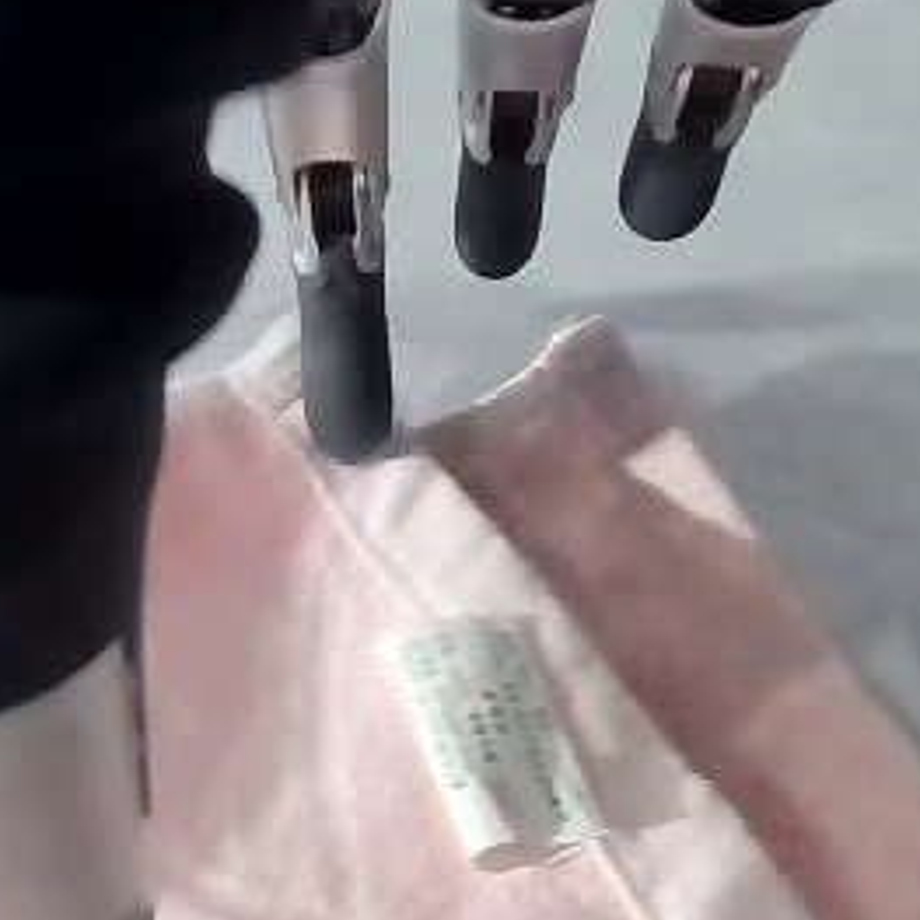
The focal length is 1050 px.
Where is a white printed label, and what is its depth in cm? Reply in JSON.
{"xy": [470, 673], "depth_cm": 18.4}
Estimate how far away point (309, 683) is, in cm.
18.1
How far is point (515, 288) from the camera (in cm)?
22.4
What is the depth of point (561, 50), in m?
0.14
